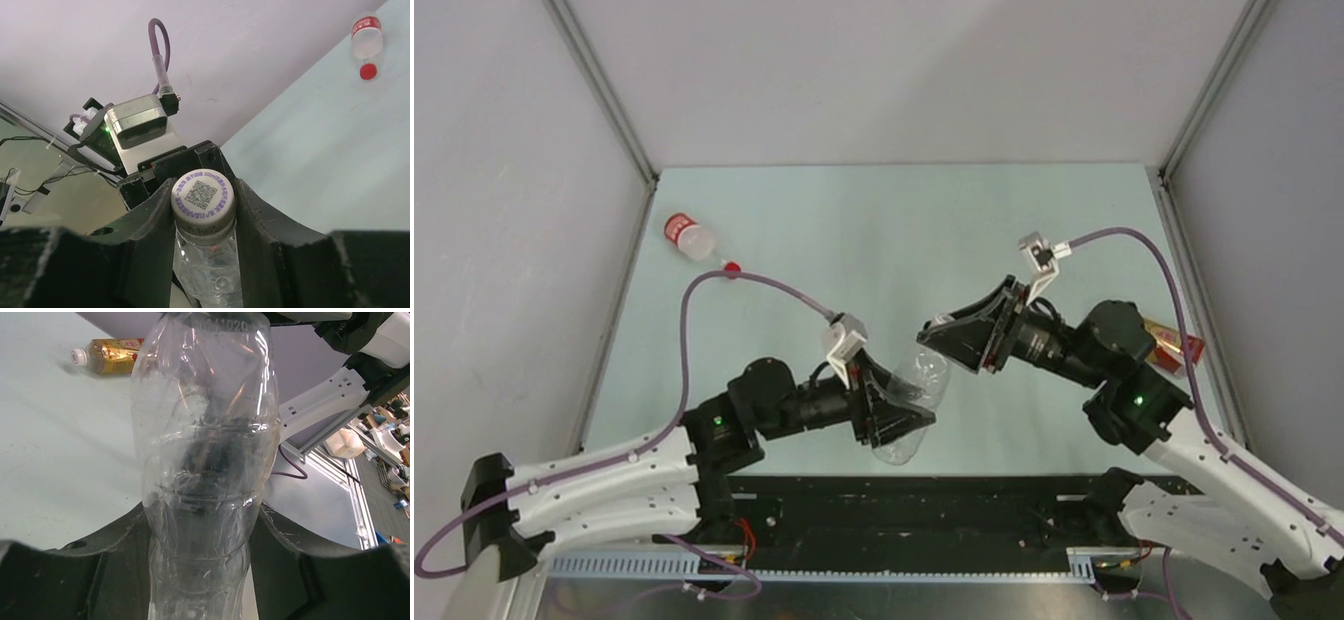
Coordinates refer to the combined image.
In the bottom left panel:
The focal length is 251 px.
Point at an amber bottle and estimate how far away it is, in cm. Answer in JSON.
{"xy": [115, 356], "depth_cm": 51.2}
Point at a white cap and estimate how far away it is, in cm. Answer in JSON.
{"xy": [78, 356], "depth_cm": 47.3}
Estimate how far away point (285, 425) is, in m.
0.415
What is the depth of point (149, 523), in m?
0.110
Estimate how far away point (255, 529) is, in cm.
11.2
